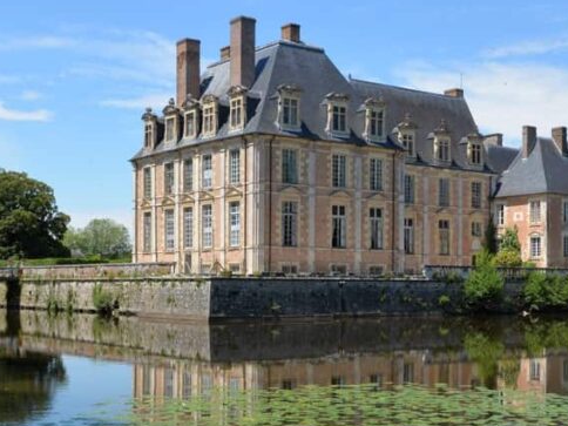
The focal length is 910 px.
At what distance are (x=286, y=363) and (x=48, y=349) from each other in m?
7.47

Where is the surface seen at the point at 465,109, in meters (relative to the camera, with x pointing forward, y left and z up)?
(47.43, -9.46, 5.37)

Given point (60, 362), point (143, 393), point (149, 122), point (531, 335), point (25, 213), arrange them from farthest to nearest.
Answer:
point (25, 213)
point (149, 122)
point (531, 335)
point (60, 362)
point (143, 393)

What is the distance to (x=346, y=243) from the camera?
38.4 metres

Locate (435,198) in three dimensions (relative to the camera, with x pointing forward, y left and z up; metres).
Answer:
(43.91, -7.38, 0.68)

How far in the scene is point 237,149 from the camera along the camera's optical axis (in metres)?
37.1

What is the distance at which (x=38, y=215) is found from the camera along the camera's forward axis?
61.2 m

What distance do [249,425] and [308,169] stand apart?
87.9 ft

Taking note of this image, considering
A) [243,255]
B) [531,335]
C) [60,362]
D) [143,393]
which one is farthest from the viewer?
[243,255]

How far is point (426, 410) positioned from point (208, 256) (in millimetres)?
27023

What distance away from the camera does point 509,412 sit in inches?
472

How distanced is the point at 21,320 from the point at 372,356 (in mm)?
19606

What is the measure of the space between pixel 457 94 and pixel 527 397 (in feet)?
118

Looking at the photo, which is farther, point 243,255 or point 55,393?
point 243,255

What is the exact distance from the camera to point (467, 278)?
3816 centimetres

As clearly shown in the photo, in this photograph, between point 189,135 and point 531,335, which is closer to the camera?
point 531,335

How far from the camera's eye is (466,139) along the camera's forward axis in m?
46.0

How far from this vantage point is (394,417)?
1156cm

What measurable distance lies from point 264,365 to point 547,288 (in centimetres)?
2448

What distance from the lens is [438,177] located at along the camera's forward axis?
44134 millimetres

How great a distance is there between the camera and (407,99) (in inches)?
1770

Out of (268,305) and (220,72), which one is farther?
(220,72)

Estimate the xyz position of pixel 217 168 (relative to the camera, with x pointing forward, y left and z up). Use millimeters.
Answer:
(38053, 2743, 1835)
